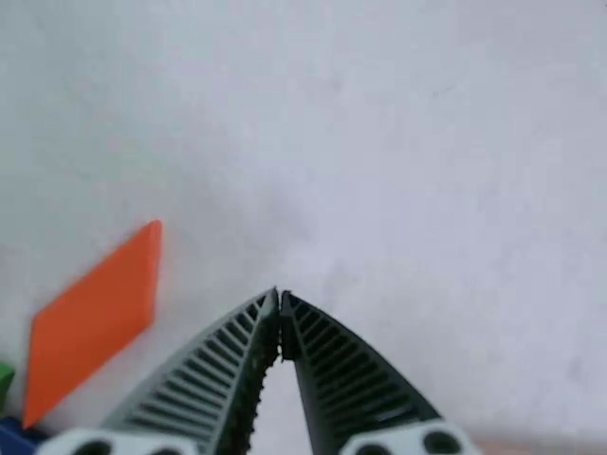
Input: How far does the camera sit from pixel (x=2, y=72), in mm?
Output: 140 mm.
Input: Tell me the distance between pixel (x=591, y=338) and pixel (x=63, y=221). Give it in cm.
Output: 19.2 cm.
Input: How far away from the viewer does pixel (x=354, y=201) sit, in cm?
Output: 15.1 cm.
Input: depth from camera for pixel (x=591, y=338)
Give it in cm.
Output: 16.0 cm.
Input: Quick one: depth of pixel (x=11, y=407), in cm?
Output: 13.8 cm.
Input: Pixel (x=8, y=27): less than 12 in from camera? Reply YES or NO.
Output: YES.
